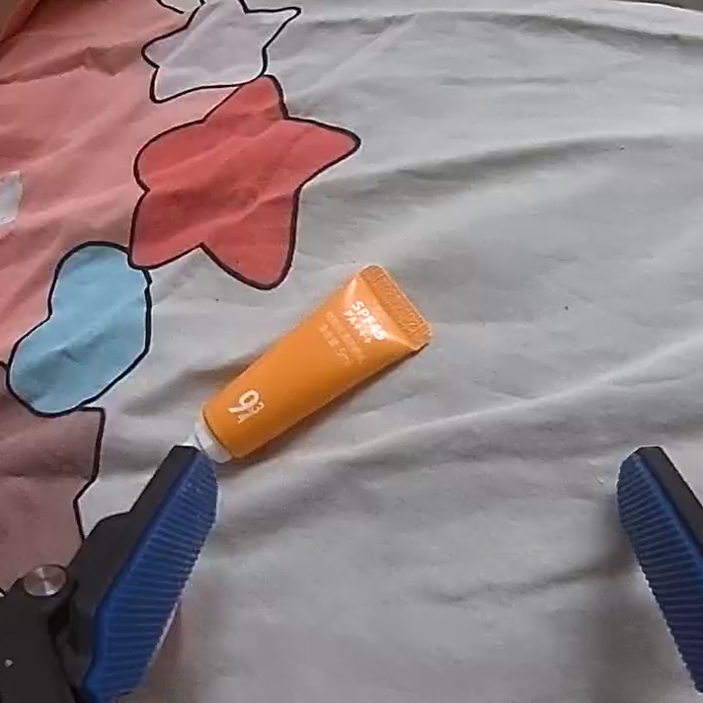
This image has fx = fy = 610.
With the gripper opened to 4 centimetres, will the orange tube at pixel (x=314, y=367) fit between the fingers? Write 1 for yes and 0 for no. 1
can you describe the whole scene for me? a small orange tube with a white cap lies on a wrinkled, pale cloth. the left side of the cloth is printed with cartoon shapes, including a red star and a blue blob. two blue ridged gripper fingers reach in from the bottom corners.
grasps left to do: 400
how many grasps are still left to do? there are 400 grasps left to do.
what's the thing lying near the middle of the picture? an orange squeeze tube
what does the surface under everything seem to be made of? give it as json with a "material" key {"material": "fabric"}
